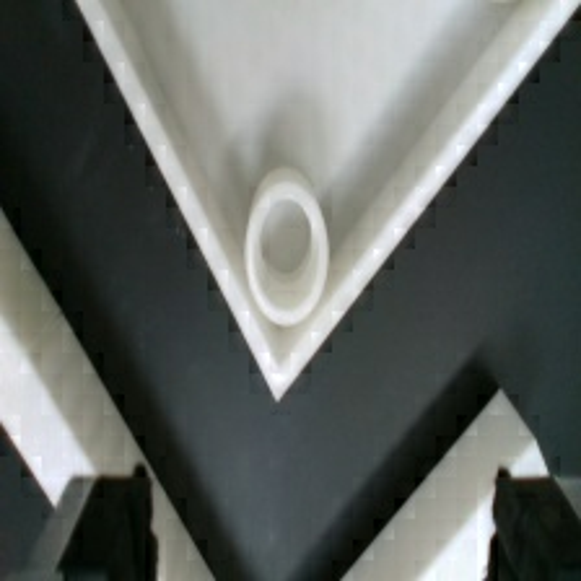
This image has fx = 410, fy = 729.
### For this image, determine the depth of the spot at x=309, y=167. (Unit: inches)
Estimated at 7.2 in.

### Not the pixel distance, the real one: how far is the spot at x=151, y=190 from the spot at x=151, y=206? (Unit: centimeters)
Roughly 0.4 cm in a straight line.

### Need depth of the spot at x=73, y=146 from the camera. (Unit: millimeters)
Looks like 178 mm.

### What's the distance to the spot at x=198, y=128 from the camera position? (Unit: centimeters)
Roughly 17.8 cm from the viewpoint.

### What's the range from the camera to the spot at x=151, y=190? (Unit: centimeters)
It's roughly 18.3 cm from the lens.

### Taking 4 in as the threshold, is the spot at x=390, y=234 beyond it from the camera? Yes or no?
yes

